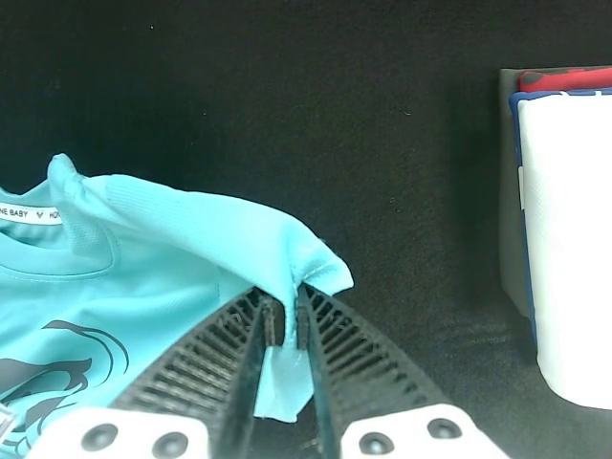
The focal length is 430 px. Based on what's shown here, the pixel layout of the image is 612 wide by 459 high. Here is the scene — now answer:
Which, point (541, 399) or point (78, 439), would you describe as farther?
point (541, 399)

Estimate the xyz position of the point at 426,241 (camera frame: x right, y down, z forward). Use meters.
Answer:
(0.064, 0.007, 0.262)

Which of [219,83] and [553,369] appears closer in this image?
[553,369]

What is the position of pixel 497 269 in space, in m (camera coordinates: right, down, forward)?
(0.105, 0.023, 0.257)

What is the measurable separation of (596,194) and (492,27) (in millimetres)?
132

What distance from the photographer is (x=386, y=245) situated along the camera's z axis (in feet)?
0.867

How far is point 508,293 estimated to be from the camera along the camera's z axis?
10.06 inches

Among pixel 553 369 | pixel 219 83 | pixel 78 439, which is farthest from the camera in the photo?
pixel 219 83

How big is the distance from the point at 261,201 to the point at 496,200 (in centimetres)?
14.4

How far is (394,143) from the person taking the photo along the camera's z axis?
26.7 cm

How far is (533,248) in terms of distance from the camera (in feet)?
0.674

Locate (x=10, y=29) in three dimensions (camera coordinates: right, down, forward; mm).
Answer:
(-209, -135, 287)

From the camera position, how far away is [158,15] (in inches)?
11.04

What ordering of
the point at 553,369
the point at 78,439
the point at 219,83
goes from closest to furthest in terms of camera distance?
the point at 78,439 < the point at 553,369 < the point at 219,83

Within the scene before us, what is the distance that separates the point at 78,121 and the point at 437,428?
29.1 cm

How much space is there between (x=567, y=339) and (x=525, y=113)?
10.6 cm

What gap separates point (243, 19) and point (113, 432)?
26.3 centimetres

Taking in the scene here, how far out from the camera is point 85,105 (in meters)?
0.282

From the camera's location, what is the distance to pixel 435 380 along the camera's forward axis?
0.847 ft

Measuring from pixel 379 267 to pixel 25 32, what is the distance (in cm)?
28.1

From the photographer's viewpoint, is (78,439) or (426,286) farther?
(426,286)

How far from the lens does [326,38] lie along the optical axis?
0.893 ft

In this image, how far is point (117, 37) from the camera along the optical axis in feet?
0.924
